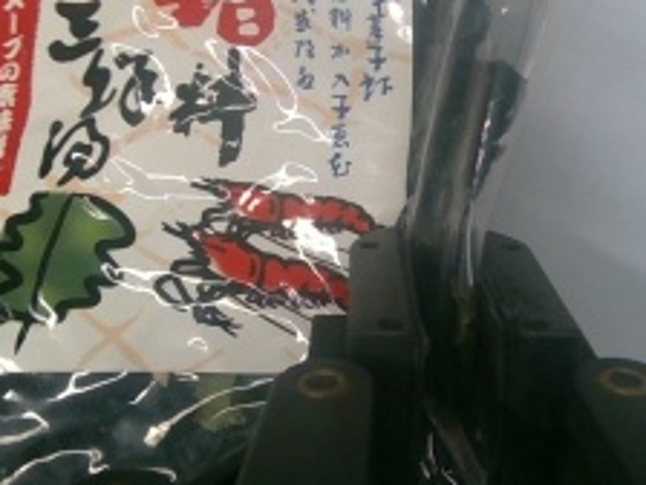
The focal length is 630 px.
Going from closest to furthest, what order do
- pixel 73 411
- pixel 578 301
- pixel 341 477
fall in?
1. pixel 341 477
2. pixel 73 411
3. pixel 578 301

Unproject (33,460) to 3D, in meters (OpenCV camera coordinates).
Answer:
(-0.041, 0.031, 0.093)

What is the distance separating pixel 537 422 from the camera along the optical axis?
0.239ft

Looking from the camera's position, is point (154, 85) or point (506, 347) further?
point (154, 85)

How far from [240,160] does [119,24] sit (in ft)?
0.125

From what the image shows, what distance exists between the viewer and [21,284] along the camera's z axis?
0.326 feet

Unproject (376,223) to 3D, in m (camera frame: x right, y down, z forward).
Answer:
(0.009, -0.003, 0.101)

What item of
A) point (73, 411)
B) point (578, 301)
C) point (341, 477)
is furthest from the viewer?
point (578, 301)

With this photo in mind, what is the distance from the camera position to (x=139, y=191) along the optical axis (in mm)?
101

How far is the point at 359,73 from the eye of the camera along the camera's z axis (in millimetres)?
109

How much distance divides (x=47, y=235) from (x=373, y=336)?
5.6cm

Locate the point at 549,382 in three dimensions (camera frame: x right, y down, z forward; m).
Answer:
(0.027, 0.016, 0.072)

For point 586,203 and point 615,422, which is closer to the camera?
point 615,422

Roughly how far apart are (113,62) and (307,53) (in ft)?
0.112

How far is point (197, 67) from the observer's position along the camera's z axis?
0.109 m

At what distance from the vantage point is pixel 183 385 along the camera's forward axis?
0.093 m

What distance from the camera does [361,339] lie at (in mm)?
76

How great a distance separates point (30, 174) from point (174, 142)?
0.025m

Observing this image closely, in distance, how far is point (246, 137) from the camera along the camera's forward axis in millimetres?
104

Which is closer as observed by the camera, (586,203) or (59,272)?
(59,272)

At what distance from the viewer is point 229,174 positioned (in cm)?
10.1

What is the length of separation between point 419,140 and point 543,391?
0.050 meters
